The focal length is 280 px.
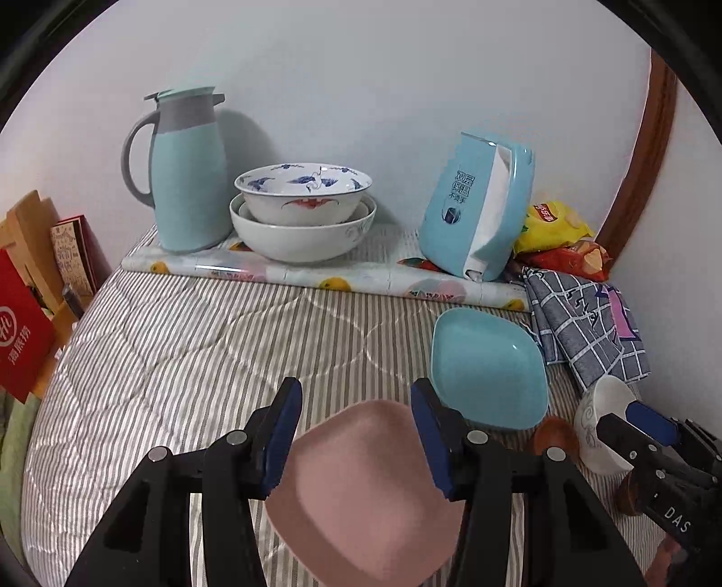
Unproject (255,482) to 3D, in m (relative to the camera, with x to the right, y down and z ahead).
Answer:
(-0.028, 0.046, 0.062)

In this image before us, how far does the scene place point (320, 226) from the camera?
0.908 ft

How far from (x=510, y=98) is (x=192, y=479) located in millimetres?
556

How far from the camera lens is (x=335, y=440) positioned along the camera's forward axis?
203 mm

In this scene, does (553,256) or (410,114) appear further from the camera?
(553,256)

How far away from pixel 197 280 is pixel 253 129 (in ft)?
0.833

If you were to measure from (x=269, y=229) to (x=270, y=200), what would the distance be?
0.116 ft

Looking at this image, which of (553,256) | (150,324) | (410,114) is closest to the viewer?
(150,324)

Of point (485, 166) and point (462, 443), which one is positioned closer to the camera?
point (462, 443)

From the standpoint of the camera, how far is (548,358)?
0.953 feet

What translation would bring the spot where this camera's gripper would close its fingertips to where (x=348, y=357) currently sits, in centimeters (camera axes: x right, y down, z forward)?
(-0.8, 0.9, 14.6)

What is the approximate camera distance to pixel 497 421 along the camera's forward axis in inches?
9.40

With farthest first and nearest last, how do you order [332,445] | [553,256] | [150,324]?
[553,256], [150,324], [332,445]

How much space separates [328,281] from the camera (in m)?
0.321

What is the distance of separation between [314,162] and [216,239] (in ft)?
0.646

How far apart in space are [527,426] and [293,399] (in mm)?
228

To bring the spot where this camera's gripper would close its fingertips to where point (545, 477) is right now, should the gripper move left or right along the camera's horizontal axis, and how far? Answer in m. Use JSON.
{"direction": "right", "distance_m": 0.055}

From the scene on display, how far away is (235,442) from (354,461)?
0.499ft

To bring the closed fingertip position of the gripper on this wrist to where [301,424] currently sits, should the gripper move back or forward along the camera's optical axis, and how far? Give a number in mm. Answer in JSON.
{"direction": "forward", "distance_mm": 93}

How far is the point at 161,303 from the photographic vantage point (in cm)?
28.7

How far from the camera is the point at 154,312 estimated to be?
0.276m

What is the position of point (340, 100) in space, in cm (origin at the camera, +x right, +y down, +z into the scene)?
(-2.4, -31.9, 32.6)

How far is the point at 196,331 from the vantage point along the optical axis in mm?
271

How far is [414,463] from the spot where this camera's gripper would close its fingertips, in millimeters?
121

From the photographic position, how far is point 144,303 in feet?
0.926

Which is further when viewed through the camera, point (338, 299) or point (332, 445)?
point (338, 299)

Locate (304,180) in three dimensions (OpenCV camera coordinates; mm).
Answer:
(-81, -208, 394)
